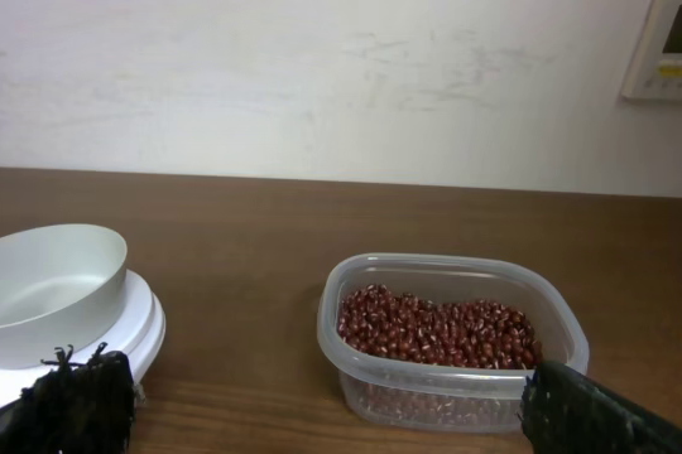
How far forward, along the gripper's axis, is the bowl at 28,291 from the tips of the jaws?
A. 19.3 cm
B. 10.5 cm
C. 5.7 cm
A
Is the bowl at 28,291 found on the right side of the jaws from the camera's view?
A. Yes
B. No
B
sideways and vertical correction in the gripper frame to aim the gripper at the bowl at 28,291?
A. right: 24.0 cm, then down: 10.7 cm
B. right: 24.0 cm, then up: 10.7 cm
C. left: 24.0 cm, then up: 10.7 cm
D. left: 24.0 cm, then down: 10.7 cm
D
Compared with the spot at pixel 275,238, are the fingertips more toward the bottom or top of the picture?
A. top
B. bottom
B
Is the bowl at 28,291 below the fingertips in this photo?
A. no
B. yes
A
